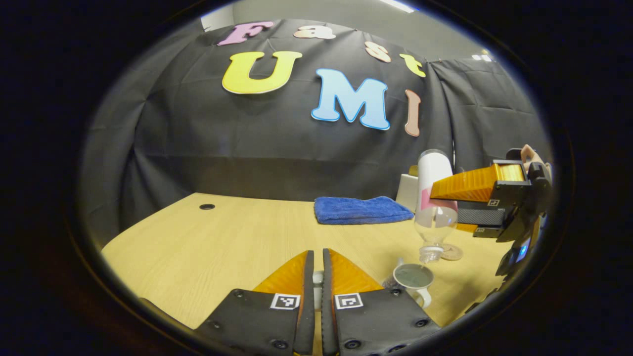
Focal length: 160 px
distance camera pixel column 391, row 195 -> 73.8 centimetres
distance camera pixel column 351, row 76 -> 59.3 centimetres
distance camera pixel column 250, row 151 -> 57.2 centimetres
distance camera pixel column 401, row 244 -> 33.7 centimetres
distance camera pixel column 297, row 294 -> 6.8 centimetres
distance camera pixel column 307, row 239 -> 35.5 centimetres
